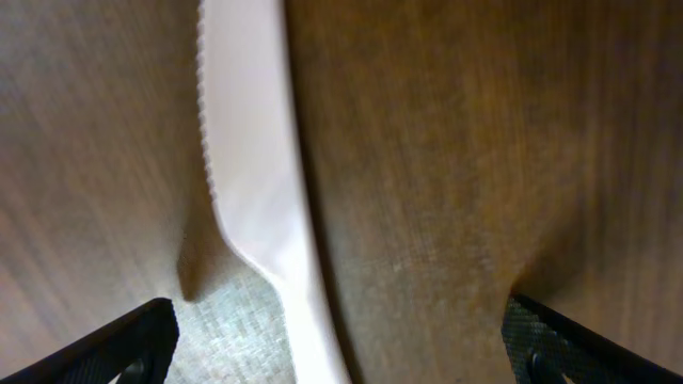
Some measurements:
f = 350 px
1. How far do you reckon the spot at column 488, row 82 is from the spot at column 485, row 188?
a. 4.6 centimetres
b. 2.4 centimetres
b
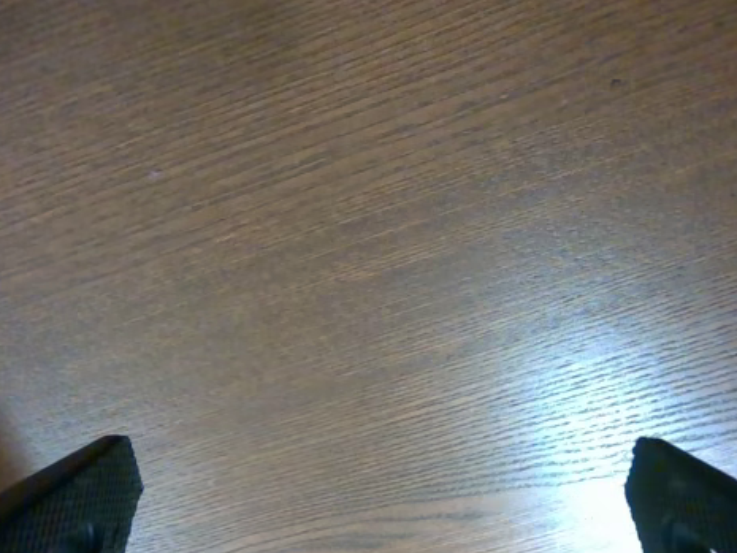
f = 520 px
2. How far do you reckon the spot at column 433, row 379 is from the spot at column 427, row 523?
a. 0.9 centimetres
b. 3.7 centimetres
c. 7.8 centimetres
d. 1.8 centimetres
c
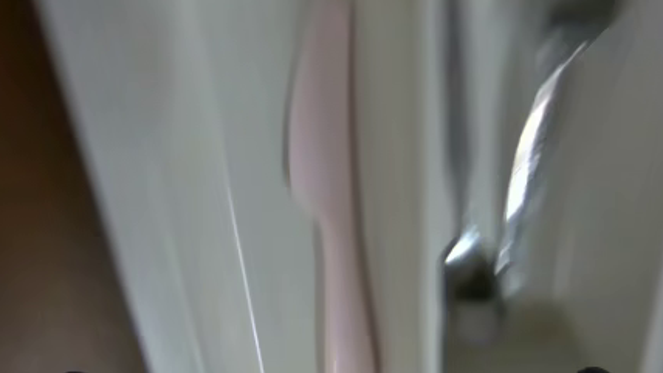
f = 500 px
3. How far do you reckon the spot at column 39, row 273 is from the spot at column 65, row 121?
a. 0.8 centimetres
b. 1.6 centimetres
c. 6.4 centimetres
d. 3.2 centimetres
c
